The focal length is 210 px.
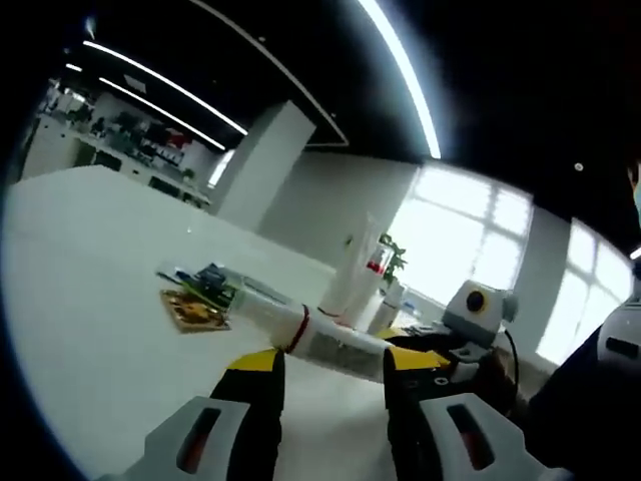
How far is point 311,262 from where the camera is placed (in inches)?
52.70

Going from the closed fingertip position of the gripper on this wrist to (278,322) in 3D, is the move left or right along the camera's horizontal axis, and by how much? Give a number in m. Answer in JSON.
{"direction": "left", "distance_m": 0.024}

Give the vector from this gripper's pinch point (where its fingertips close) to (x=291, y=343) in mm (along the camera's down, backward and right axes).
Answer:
(-2, 17, -18)

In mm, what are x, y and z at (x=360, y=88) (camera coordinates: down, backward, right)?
(-2190, -2189, 390)

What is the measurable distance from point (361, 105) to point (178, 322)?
329.3cm

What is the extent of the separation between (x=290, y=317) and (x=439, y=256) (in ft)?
8.600

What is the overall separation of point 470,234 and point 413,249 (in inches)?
30.54

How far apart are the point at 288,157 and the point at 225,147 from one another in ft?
11.216

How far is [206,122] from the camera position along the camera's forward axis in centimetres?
399.9

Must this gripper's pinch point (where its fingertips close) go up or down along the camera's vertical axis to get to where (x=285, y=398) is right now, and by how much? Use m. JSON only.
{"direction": "down", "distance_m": 0.064}

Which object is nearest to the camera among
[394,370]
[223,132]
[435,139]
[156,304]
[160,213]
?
[394,370]

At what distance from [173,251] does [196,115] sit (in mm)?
5822

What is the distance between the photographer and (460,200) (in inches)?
92.77

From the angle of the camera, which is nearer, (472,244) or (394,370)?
(394,370)

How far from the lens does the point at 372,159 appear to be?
10.478 feet

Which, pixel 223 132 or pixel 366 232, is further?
pixel 223 132

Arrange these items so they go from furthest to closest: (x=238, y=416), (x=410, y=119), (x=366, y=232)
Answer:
(x=410, y=119) > (x=366, y=232) > (x=238, y=416)

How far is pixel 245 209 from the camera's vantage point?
2815 mm

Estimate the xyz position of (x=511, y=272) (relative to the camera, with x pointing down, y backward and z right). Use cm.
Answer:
(21.9, -178.7, 208.5)

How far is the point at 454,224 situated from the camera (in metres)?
2.335

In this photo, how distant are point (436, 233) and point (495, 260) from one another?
844mm

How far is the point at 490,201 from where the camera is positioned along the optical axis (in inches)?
83.32

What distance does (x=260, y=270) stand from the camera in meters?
0.487

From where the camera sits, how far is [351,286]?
31.5 cm

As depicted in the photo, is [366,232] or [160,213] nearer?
[366,232]

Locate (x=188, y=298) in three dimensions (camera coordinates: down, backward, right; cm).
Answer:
(5.0, -19.3, -15.6)

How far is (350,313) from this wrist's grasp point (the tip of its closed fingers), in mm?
243
